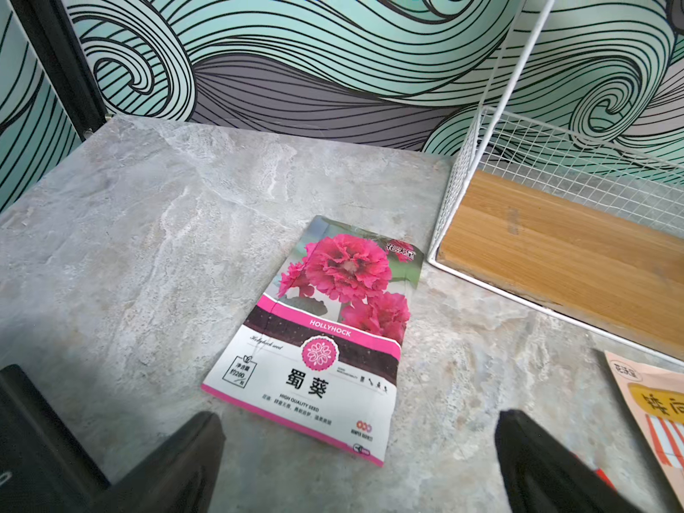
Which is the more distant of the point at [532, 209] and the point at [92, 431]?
The point at [532, 209].
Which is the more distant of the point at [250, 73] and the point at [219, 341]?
The point at [250, 73].
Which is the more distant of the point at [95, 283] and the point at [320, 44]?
The point at [320, 44].
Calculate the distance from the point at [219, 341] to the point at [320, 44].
350 mm.
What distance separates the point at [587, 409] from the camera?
189 mm.
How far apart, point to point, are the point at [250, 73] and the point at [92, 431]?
383 mm.
